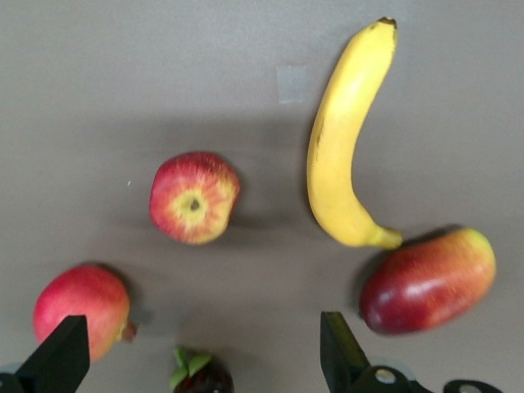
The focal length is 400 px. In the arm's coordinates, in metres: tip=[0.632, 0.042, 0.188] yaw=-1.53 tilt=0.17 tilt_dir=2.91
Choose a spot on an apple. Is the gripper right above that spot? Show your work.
Apple: pixel (194, 198)
Spot straight below the gripper: (225, 214)
Offset right in the image ~ -0.023 m
Offset up in the image ~ 0.012 m
Image right, in the arm's axes = (cos(yaw), sin(yaw)) = (cos(-1.53), sin(-1.53)) = (0.041, -0.999)
Image up, in the arm's axes = (-sin(yaw), cos(yaw)) = (0.999, 0.041)
Move = offset right * image right + offset up * image up = -0.023 * (0.041, -0.999) + 0.012 * (0.999, 0.041) = (0.011, 0.023) m
Target = tip + move = (0.632, 0.042) + (0.011, 0.023) = (0.643, 0.065) m
Length of the move = sqrt(0.011**2 + 0.023**2) = 0.025 m
Lined up (within 0.02 m)? 0.025 >= 0.02, so no
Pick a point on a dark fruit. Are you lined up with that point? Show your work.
Dark fruit: pixel (202, 388)
Spot straight below the gripper: (225, 214)
Offset right in the image ~ -0.026 m
Offset up in the image ~ -0.172 m
Image right, in the arm's axes = (cos(yaw), sin(yaw)) = (cos(-1.53), sin(-1.53)) = (0.041, -0.999)
Image up, in the arm's axes = (-sin(yaw), cos(yaw)) = (0.999, 0.041)
Move = offset right * image right + offset up * image up = -0.026 * (0.041, -0.999) + (-0.172) * (0.999, 0.041) = (-0.173, 0.019) m
Target = tip + move = (0.632, 0.042) + (-0.173, 0.019) = (0.459, 0.061) m
Length of the move = sqrt((-0.173)**2 + 0.019**2) = 0.174 m
Lined up (within 0.02 m)? 0.174 >= 0.02, so no
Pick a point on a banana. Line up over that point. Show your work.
Banana: pixel (347, 144)
Spot straight below the gripper: (225, 214)
Offset right in the image ~ 0.093 m
Offset up in the image ~ 0.045 m
Image right, in the arm's axes = (cos(yaw), sin(yaw)) = (cos(-1.53), sin(-1.53)) = (0.041, -0.999)
Image up, in the arm's axes = (-sin(yaw), cos(yaw)) = (0.999, 0.041)
Move = offset right * image right + offset up * image up = 0.093 * (0.041, -0.999) + 0.045 * (0.999, 0.041) = (0.049, -0.091) m
Target = tip + move = (0.632, 0.042) + (0.049, -0.091) = (0.681, -0.049) m
Length of the move = sqrt(0.049**2 + (-0.091)**2) = 0.103 m
Lined up before the move (within 0.02 m)? 0.103 >= 0.02, so no
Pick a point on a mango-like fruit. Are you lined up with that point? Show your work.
Mango-like fruit: pixel (427, 279)
Spot straight below the gripper: (225, 214)
Offset right in the image ~ 0.159 m
Offset up in the image ~ -0.061 m
Image right, in the arm's axes = (cos(yaw), sin(yaw)) = (cos(-1.53), sin(-1.53)) = (0.041, -0.999)
Image up, in the arm's axes = (-sin(yaw), cos(yaw)) = (0.999, 0.041)
Move = offset right * image right + offset up * image up = 0.159 * (0.041, -0.999) + (-0.061) * (0.999, 0.041) = (-0.054, -0.161) m
Target = tip + move = (0.632, 0.042) + (-0.054, -0.161) = (0.578, -0.119) m
Length of the move = sqrt((-0.054)**2 + (-0.161)**2) = 0.170 m
Lined up (within 0.02 m)? 0.170 >= 0.02, so no
